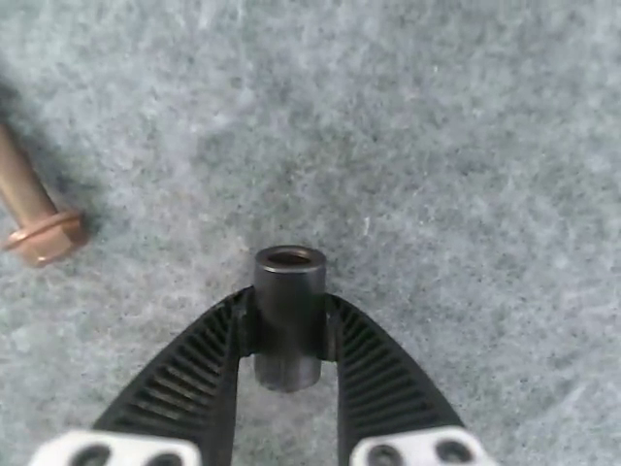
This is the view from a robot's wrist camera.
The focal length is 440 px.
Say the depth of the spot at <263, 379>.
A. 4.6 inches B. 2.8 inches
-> A
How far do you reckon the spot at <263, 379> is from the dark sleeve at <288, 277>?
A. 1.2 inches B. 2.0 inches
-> A
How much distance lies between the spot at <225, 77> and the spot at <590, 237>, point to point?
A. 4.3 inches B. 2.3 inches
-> A
